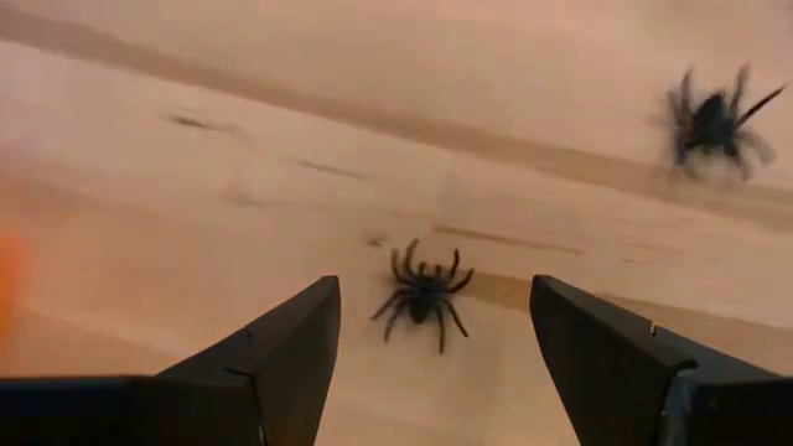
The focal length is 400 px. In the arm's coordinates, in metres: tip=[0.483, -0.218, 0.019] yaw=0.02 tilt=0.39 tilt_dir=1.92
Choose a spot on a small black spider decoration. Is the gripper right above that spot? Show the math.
Small black spider decoration: pixel (425, 290)
Where the gripper would land: (445, 282)
Offset right in the picture ≈ -0.006 m
Offset up in the picture ≈ -0.003 m
Picture right, in the arm's axes = (cos(yaw), sin(yaw)) = (cos(0.02), sin(0.02)) = (1.000, 0.020)
Picture up, in the arm's axes = (-sin(yaw), cos(yaw)) = (-0.020, 1.000)
Move = offset right × picture right + offset up × picture up = -0.006 × (1.000, 0.020) + (-0.003) × (-0.020, 1.000) = (-0.006, -0.003) m
New position = tip + move = (0.483, -0.218) + (-0.006, -0.003) = (0.477, -0.221) m
Distance to move = √((-0.006)² + (-0.003)²) = 0.007 m
Lined up (within 0.02 m)? 0.007 < 0.02, so yes
